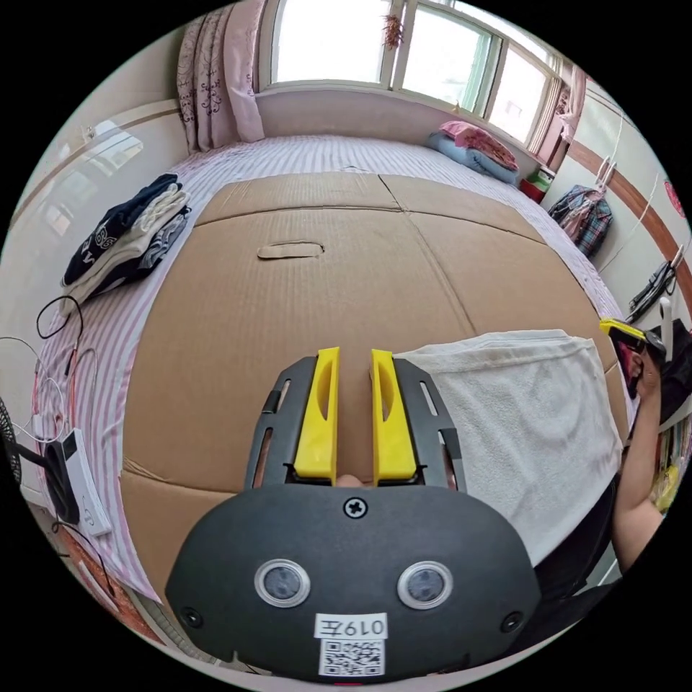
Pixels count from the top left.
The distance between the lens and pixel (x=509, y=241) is 60.6 centimetres.
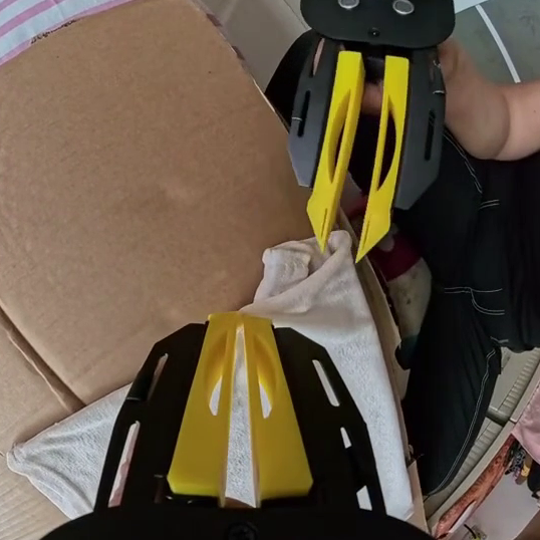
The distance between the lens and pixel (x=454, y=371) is 76.9 centimetres.
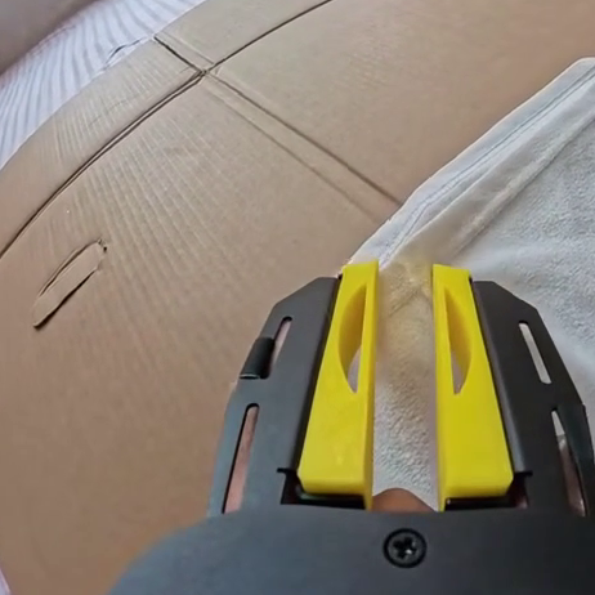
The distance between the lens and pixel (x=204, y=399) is 32.5 centimetres.
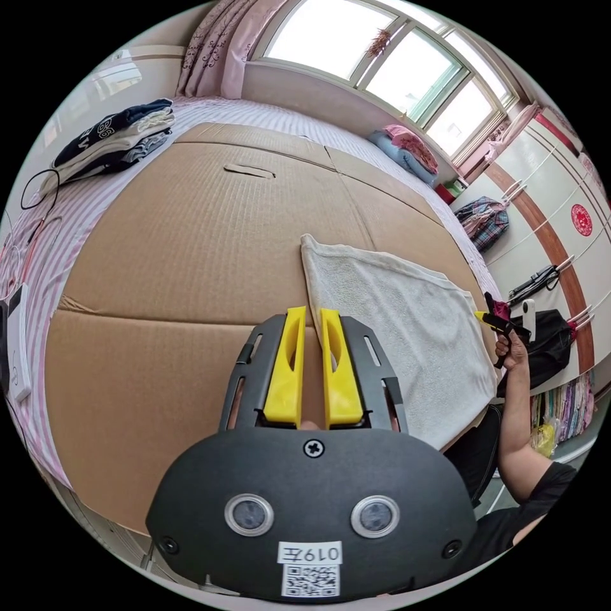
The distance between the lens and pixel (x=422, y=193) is 136.7 centimetres.
